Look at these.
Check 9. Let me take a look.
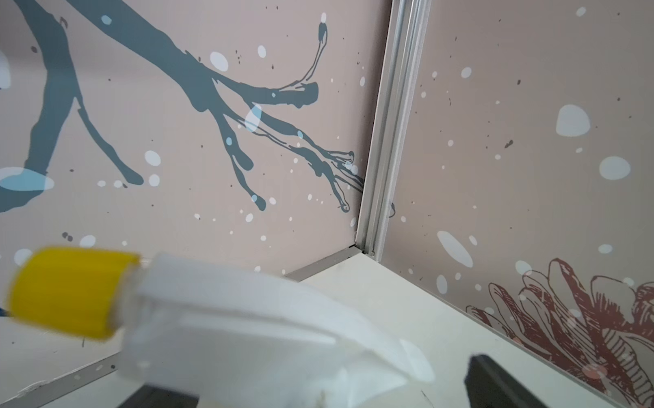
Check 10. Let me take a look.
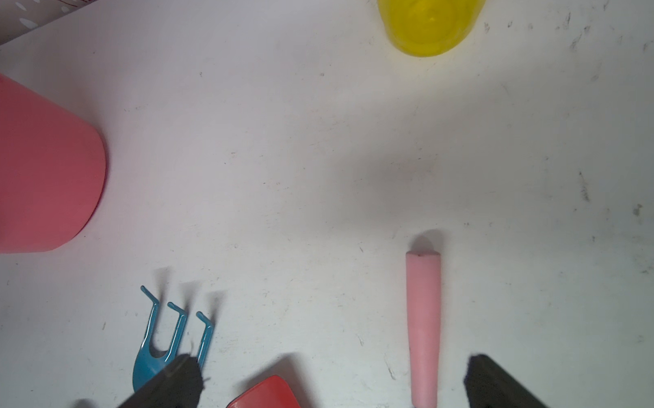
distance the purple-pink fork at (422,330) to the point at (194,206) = 0.24 metres
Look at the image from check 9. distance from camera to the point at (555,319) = 0.34 metres
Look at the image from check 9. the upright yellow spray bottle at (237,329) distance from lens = 0.05 metres
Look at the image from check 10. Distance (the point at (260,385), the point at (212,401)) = 0.06 metres
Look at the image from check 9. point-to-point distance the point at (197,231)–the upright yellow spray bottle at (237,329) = 0.30 metres
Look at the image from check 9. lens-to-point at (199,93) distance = 0.29 metres
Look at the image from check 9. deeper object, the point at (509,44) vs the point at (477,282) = the point at (477,282)
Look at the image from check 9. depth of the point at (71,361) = 0.25 metres
